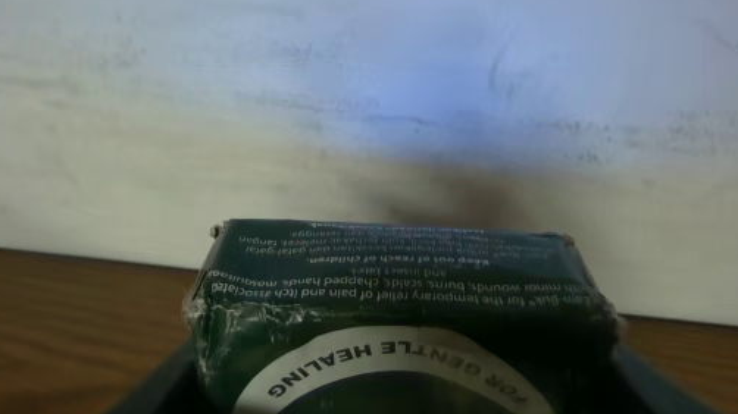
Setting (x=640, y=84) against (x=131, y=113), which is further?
(x=131, y=113)

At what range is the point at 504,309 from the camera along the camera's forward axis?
0.068 m

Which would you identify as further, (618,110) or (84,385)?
(84,385)

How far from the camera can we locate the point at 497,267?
2.97 inches

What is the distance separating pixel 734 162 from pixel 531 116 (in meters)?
0.082

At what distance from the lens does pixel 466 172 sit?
20.2 centimetres

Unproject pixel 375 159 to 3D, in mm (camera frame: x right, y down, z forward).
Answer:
(3, -20, 202)

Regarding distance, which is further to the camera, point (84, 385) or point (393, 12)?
point (84, 385)

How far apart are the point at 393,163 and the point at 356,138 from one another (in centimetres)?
2.0

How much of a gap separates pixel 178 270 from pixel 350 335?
0.867 ft

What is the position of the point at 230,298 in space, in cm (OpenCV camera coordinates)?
(-2.0, 1.3, 6.8)

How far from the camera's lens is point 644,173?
7.44 inches

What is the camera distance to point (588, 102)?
0.166 meters

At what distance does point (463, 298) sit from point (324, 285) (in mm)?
20

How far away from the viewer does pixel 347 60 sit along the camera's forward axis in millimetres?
165

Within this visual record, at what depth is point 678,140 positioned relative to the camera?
0.569ft

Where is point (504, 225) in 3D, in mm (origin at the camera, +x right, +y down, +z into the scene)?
(65, 9, 228)

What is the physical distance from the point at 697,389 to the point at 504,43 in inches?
9.00

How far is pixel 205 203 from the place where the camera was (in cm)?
24.4

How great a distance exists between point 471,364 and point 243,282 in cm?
3.5

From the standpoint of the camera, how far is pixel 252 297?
68 mm

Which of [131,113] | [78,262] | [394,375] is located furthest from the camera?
[78,262]

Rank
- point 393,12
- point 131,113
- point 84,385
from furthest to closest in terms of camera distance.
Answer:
point 84,385 → point 131,113 → point 393,12
